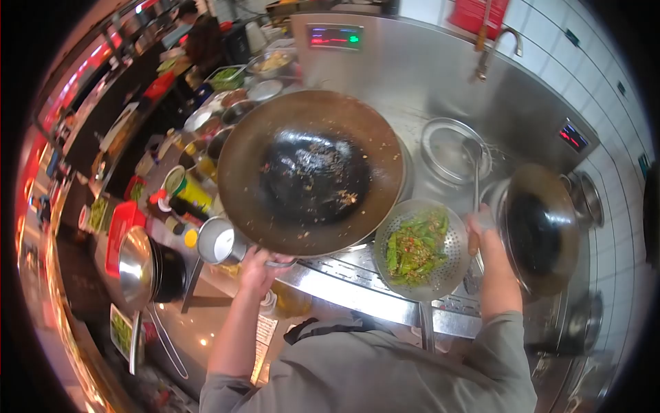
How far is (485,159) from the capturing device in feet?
2.22

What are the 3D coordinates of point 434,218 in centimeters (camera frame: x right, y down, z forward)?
(29.6, 0.7, 61.7)

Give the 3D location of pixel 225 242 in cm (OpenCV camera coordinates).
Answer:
(-37.1, 8.7, 62.4)

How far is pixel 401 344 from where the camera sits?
33.1 cm

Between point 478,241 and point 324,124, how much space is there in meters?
0.57

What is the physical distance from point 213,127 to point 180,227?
435 mm

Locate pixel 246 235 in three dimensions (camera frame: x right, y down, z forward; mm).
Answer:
(-224, 46, 481)

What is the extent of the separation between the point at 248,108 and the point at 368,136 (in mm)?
550

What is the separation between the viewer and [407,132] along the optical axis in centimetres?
83.1

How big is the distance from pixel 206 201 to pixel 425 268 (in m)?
0.80

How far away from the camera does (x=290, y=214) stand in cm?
60.2

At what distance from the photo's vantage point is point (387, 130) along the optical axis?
1.848 ft

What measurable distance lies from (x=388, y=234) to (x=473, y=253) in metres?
0.27

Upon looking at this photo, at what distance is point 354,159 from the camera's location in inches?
25.72

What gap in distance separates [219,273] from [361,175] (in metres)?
1.20

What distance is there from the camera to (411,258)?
23.19 inches

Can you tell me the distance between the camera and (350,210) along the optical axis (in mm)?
591

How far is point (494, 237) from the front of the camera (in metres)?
0.40
